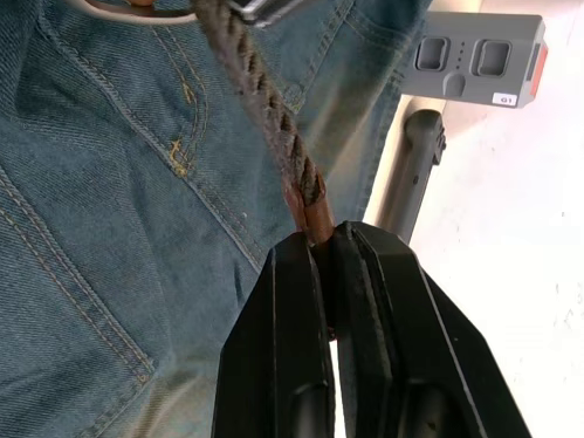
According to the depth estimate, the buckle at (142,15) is 5 inches from the camera.
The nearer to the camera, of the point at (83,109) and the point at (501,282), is the point at (83,109).
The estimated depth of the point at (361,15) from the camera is 14 inches.
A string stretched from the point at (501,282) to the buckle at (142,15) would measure 23 inches.
